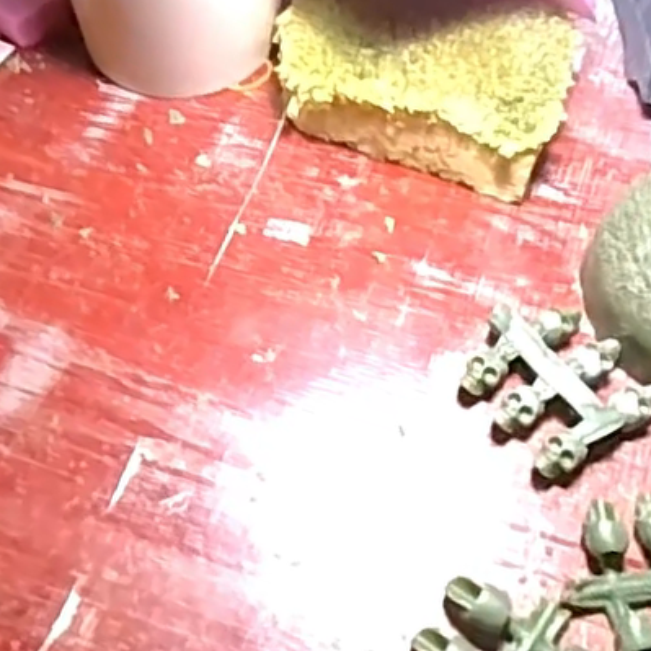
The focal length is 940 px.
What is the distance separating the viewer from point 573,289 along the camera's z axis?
1.263 feet

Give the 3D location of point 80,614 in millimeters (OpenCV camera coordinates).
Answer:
(-80, 93, 311)

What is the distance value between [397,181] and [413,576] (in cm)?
17.2

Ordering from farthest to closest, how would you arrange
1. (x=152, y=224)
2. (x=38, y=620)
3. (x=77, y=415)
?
(x=152, y=224), (x=77, y=415), (x=38, y=620)

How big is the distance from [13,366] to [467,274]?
0.605 feet

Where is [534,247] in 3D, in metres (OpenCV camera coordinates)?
(0.088, -0.033, 0.397)

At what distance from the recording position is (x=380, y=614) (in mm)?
316

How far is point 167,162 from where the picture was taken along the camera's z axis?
415 mm

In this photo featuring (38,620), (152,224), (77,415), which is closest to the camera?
(38,620)

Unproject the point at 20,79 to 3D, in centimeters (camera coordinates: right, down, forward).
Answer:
(-14.7, -11.9, 43.8)

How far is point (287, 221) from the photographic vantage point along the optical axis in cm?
40.0

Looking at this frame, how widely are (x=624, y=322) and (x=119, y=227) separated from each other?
20.6 centimetres

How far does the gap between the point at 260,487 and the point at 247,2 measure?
21.4 centimetres

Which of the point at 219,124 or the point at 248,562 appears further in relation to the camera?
the point at 219,124

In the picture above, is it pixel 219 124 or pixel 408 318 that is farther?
pixel 219 124

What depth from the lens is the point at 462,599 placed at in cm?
30.9

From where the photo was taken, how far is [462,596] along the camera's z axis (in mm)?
310

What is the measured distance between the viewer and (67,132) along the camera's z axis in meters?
0.420

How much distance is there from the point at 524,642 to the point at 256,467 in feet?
0.343

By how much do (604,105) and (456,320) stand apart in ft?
0.483

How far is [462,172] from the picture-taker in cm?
40.7

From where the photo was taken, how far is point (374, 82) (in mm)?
391

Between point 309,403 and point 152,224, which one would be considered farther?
point 152,224
